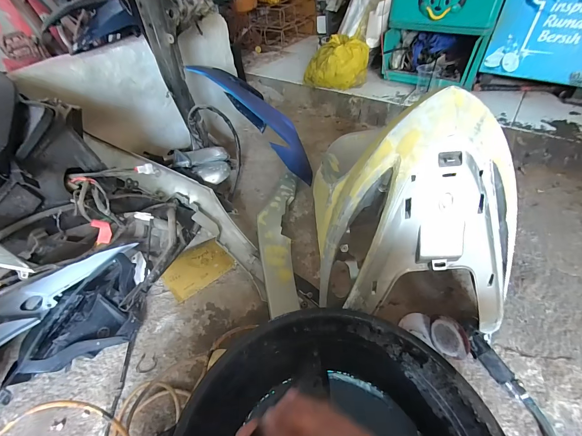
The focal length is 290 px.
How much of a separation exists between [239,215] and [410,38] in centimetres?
108.4

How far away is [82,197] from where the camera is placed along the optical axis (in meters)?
0.505

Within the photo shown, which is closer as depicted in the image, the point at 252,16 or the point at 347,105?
the point at 347,105

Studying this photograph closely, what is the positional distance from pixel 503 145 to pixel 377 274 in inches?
10.84

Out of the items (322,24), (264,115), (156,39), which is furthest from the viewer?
(322,24)

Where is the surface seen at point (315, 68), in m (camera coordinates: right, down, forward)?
(0.114, -0.678, 1.300)

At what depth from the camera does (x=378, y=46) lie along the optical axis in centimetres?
127.4

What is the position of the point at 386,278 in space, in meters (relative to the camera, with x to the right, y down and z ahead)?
(0.165, 0.104, 0.496)

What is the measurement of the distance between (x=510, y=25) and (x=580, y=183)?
599mm

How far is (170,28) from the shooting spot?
2.356ft

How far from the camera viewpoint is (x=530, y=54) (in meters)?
1.037

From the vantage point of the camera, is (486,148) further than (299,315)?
No

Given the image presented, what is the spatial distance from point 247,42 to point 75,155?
5.200 ft

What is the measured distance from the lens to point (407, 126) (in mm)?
420

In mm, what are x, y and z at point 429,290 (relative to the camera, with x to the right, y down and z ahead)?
(356, 187, 737)

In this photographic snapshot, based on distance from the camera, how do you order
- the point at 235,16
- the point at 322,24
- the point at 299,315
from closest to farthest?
the point at 299,315, the point at 235,16, the point at 322,24

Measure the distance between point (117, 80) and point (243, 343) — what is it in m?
0.828

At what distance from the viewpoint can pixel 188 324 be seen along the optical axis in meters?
0.721

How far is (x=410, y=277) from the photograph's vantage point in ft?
2.478

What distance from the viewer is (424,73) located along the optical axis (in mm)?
1145

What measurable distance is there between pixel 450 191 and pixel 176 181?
66.9 centimetres

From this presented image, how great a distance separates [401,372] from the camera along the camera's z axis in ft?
1.591

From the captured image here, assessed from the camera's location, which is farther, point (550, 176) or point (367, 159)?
point (550, 176)
